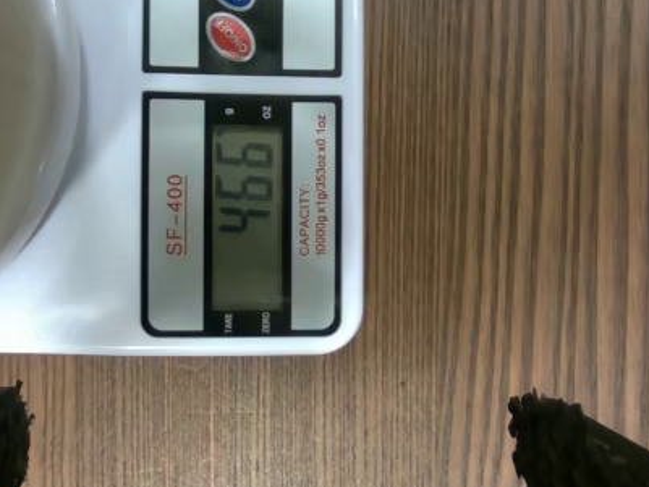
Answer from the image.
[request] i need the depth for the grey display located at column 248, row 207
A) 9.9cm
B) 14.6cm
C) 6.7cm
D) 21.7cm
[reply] B
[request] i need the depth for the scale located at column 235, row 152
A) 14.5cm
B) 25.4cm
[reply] A
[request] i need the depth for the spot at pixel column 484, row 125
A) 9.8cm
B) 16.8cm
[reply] B
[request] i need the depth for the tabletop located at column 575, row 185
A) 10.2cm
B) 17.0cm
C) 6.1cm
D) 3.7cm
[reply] B
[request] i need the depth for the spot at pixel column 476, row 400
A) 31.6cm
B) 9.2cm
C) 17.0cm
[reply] C
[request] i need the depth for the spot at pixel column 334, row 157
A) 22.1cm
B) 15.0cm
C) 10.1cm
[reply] B
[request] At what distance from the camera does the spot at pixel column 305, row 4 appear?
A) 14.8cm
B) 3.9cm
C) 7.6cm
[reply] A
